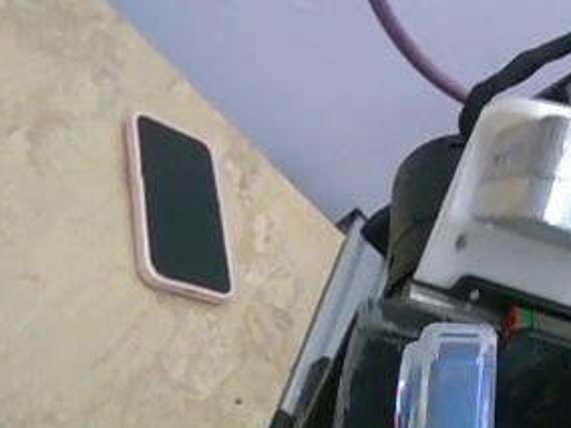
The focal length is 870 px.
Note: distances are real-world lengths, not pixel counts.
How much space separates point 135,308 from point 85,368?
0.214 ft

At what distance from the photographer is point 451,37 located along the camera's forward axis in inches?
28.97

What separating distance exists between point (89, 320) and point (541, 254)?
41.8 centimetres

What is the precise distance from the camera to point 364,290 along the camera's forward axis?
2.653 feet

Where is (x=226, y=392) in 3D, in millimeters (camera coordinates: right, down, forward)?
(-40, 127, 627)

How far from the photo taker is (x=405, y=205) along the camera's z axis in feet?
0.983

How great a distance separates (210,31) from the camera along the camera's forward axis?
0.797 m

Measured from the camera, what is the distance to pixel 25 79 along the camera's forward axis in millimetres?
668

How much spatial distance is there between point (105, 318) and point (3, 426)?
10.9cm

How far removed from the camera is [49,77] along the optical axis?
68.7cm

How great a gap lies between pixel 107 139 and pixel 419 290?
0.497m

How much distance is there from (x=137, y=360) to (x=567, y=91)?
0.391 m

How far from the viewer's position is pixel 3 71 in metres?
0.659

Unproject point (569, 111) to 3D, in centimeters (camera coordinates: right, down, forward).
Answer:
(6.5, -2.4, 19.3)

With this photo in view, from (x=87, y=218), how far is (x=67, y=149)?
5.4 centimetres

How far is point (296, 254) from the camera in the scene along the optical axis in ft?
2.526

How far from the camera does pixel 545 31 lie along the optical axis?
0.709m

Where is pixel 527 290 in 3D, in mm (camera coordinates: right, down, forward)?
(63, 19, 218)
